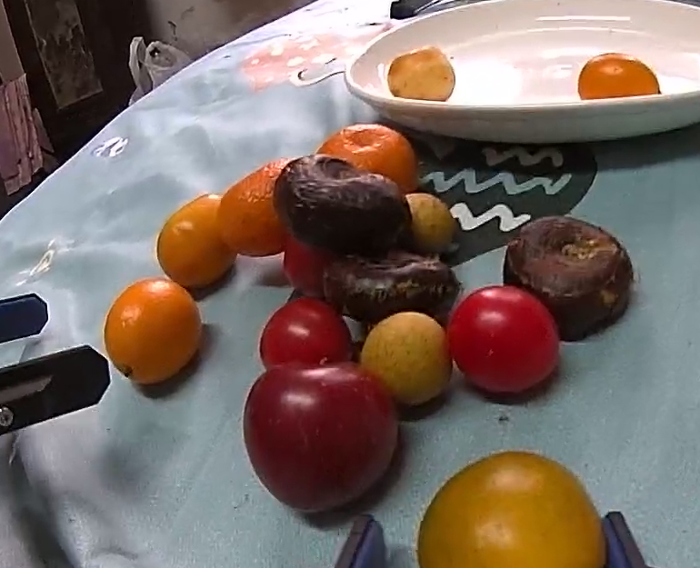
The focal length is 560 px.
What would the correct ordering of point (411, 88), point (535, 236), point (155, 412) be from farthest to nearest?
point (411, 88) > point (155, 412) > point (535, 236)

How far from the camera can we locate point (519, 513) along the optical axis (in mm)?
90

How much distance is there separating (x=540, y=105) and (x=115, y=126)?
465mm

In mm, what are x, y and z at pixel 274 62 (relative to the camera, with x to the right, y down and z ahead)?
(-83, -217, 518)

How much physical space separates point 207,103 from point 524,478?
479mm

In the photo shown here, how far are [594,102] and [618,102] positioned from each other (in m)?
0.010

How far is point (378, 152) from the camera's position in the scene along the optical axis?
9.04 inches

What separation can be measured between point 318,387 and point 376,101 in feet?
0.595

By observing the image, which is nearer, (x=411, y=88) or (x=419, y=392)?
(x=419, y=392)

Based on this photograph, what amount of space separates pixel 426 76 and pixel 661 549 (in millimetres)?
259

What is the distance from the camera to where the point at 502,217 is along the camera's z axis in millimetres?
221

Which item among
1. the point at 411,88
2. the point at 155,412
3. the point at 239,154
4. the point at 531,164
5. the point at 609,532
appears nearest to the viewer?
the point at 609,532

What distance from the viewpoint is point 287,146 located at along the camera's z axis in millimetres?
342

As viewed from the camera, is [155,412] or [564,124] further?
[564,124]

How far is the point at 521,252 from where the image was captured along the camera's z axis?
169 millimetres

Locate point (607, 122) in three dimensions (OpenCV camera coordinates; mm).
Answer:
(104, -73, 213)

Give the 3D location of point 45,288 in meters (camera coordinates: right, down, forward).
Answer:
(-0.195, -0.006, 0.318)

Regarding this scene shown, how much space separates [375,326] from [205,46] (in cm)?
167.6

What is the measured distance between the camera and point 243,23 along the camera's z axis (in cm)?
147.8

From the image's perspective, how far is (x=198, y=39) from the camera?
1576 millimetres

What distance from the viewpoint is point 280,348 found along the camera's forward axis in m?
0.166

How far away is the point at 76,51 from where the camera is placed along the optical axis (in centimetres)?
153.1

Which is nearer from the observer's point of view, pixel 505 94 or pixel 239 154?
pixel 505 94
